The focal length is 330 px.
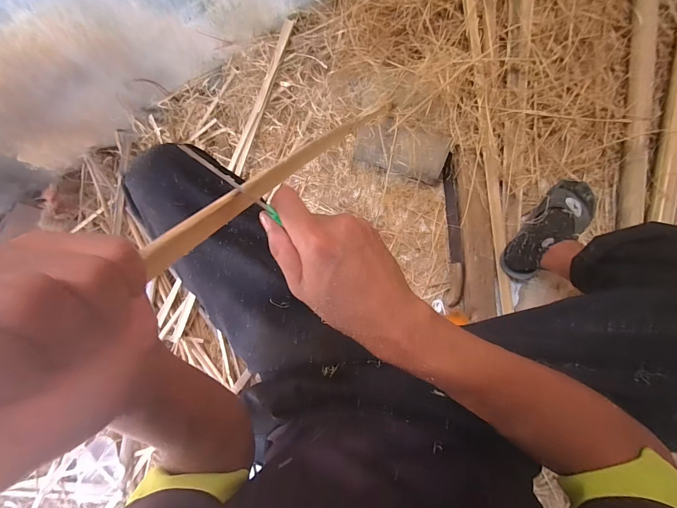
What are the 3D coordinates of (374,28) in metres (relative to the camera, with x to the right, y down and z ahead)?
(0.084, -0.528, 0.768)

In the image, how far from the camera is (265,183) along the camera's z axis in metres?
0.250

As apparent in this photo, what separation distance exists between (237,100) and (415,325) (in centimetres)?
84.6

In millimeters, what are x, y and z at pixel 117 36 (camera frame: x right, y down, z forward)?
(-455, -447, 676)

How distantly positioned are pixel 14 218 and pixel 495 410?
128.7 cm

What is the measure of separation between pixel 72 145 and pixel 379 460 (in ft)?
3.489

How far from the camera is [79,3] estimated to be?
59.0 centimetres

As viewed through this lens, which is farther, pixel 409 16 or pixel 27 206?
pixel 27 206

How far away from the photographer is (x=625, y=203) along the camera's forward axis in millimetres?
690

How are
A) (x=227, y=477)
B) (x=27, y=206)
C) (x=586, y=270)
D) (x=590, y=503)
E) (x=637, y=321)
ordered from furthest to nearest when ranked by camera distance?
(x=27, y=206)
(x=586, y=270)
(x=637, y=321)
(x=227, y=477)
(x=590, y=503)

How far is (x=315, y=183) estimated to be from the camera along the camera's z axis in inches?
31.95

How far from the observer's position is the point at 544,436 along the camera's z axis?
234mm

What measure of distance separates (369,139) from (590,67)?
50.3cm

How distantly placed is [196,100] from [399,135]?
0.546 meters

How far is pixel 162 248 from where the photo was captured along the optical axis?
0.164m

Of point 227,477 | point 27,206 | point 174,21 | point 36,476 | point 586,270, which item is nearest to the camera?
point 227,477

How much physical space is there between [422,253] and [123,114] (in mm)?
821

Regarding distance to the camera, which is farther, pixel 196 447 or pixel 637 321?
pixel 637 321

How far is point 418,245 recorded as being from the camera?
0.763 metres

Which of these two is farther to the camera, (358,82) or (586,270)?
(358,82)

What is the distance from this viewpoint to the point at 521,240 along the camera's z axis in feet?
2.153

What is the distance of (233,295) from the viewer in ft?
1.267

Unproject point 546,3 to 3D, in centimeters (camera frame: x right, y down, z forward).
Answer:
(46.6, -56.1, 73.5)
